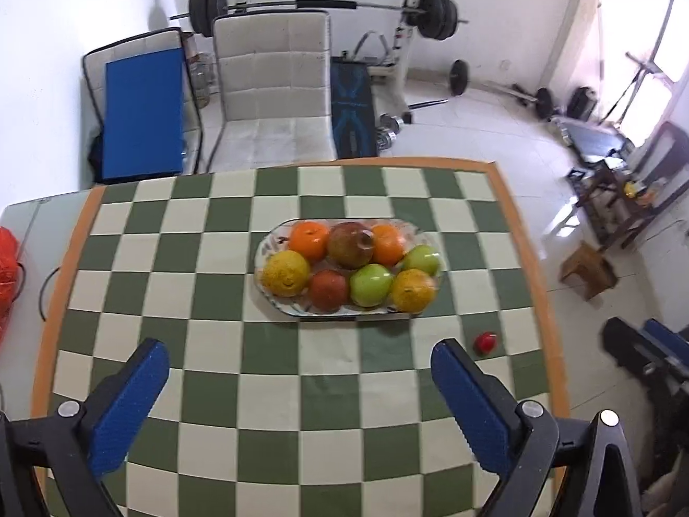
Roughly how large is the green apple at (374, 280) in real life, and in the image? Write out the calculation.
Actual size ~ 6.1 cm
Endpoints: (353, 301), (386, 269)
Size in the image = sqrt((386 - 353)**2 + (301 - 269)**2) = 46 px
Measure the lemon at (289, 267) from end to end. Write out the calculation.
Actual size ~ 6.2 cm
Endpoints: (275, 294), (297, 252)
Size in the image = sqrt((297 - 275)**2 + (294 - 252)**2) = 47 px
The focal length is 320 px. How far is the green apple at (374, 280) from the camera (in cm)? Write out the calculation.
Depth = focal length * actual size / size in the image = 320 * 6.1 / 46 = 42.4 cm
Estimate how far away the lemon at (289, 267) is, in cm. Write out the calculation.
Depth = focal length * actual size / size in the image = 320 * 6.2 / 47 = 42.2 cm
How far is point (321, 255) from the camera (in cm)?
44.3
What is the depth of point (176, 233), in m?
0.515
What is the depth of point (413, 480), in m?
0.314
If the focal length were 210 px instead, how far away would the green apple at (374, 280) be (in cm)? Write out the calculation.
Depth = focal length * actual size / size in the image = 210 * 6.1 / 46 = 27.8 cm
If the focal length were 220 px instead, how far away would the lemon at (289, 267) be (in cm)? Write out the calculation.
Depth = focal length * actual size / size in the image = 220 * 6.2 / 47 = 29.0 cm
